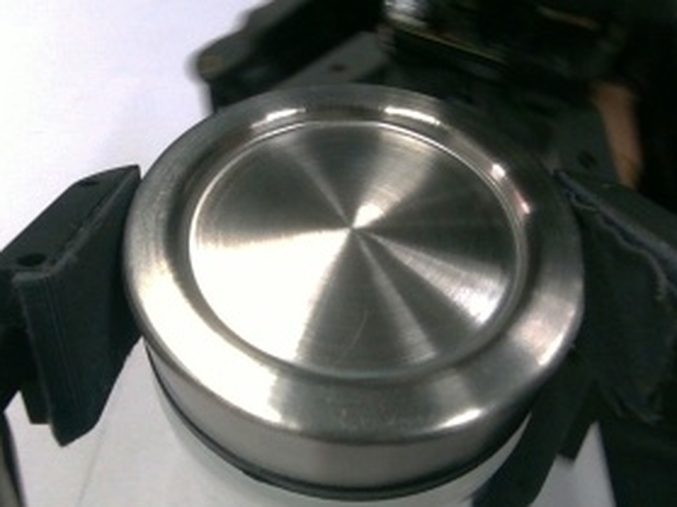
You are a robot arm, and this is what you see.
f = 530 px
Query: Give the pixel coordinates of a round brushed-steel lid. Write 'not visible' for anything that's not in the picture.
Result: column 353, row 270
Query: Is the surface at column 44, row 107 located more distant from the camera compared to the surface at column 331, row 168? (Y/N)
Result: Y
